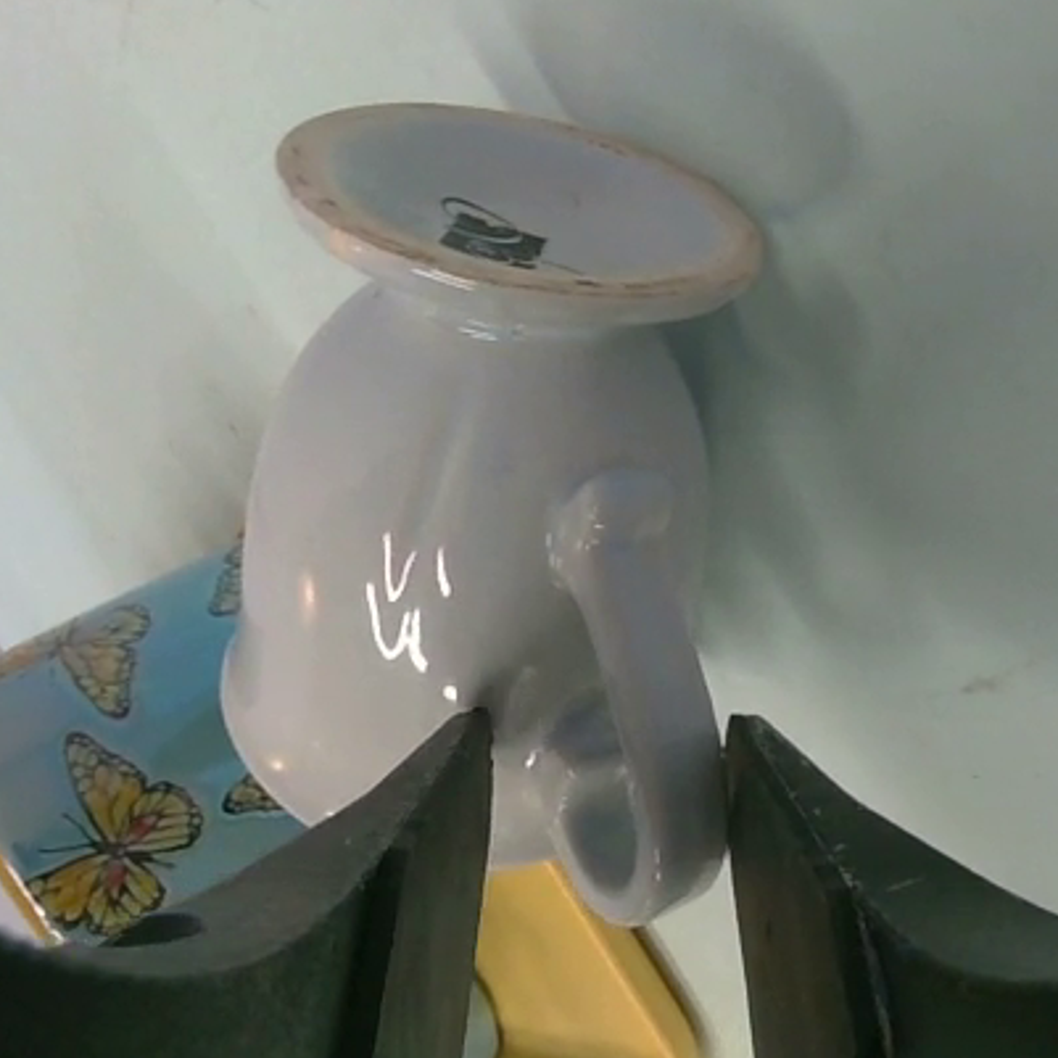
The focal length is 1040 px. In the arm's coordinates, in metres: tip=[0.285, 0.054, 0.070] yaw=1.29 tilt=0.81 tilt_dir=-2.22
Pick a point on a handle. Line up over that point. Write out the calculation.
Handle: pixel (642, 824)
Spot straight below the gripper: (607, 725)
Error right in the image ≈ 0.016 m
Error up in the image ≈ 0.001 m
Image right, in the arm's axes = (cos(yaw), sin(yaw)) = (cos(1.29), sin(1.29)) = (0.277, 0.961)
Image up, in the arm's axes = (-sin(yaw), cos(yaw)) = (-0.961, 0.277)
Move = error right · image right + error up · image up = 0.016 · (0.277, 0.961) + 0.001 · (-0.961, 0.277) = (0.003, 0.016) m
Target = tip + move = (0.285, 0.054) + (0.003, 0.016) = (0.288, 0.070) m
Length of the move = √(0.003² + 0.016²) = 0.016 m
Lined up before moving (within 0.02 m)? 0.016 < 0.02, so yes
